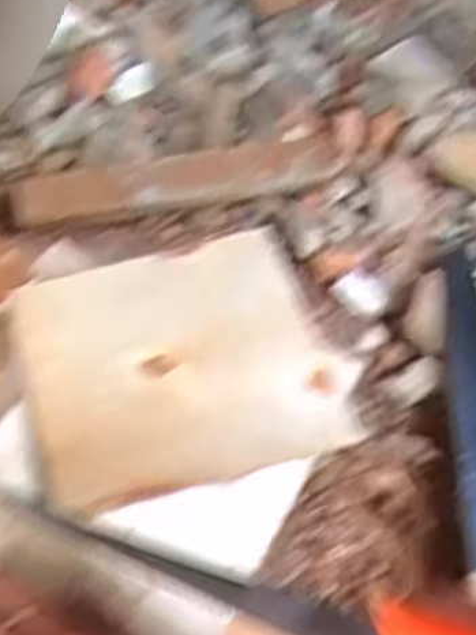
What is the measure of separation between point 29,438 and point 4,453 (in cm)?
2.0

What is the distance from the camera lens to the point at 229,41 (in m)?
1.116

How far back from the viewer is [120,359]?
25.11 inches

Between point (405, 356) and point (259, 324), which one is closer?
point (259, 324)

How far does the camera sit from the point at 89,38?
1068mm

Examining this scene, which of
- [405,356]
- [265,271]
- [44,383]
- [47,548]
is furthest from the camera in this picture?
[405,356]

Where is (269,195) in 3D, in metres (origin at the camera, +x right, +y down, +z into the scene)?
(0.033, -0.132, 0.944)

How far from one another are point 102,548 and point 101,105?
1.990 feet

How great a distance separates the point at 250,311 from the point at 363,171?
368 millimetres

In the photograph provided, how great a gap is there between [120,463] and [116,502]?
0.027m

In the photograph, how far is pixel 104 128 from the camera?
3.288 feet

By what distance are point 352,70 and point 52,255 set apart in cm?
50.8

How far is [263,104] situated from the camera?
1.035 metres

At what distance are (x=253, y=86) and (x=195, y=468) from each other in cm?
58.1

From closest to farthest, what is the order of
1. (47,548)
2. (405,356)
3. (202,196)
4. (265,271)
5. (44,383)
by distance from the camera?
(47,548), (44,383), (265,271), (405,356), (202,196)

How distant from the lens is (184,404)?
62.4cm

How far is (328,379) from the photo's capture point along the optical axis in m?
0.641

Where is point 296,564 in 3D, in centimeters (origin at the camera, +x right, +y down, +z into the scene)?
(4.8, 20.3, 69.7)

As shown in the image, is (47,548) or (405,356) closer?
(47,548)

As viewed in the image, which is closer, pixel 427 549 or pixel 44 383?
pixel 44 383

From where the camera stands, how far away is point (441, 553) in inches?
27.67

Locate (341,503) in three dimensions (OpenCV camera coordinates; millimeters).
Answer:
(88, 159, 729)

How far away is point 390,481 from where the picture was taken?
0.743 meters
